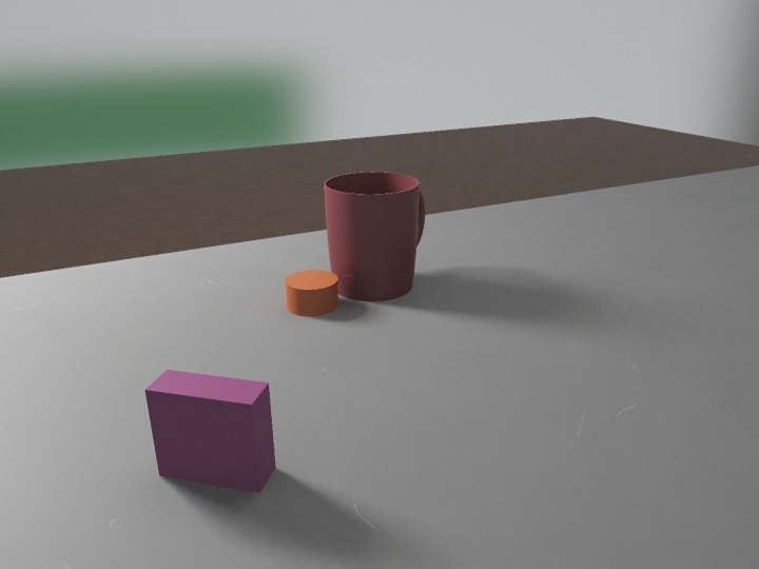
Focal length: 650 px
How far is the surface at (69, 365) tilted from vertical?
90 deg.
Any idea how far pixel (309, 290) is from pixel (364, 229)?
7.0 cm.
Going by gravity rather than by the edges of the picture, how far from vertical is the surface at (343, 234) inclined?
2 deg.
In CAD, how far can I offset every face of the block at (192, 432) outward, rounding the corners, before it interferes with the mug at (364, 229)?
23.1 cm.
